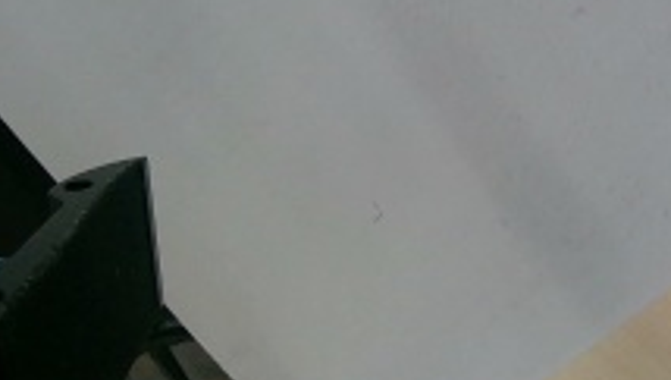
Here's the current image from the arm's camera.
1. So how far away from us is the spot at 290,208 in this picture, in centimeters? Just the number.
29.5
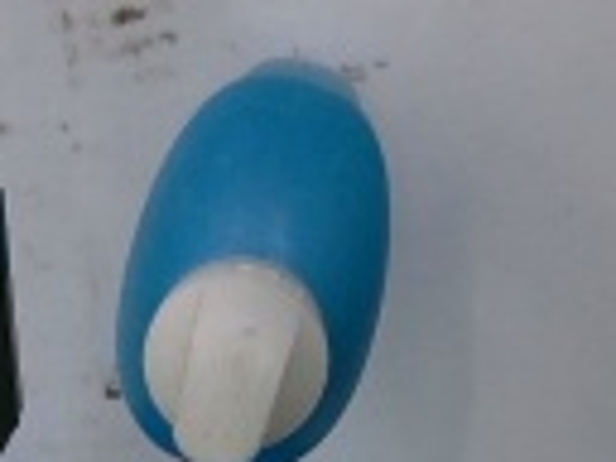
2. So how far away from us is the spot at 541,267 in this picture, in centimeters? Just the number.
37.6
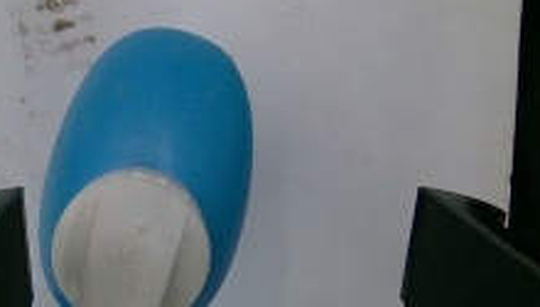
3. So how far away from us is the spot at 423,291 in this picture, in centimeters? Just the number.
10.7
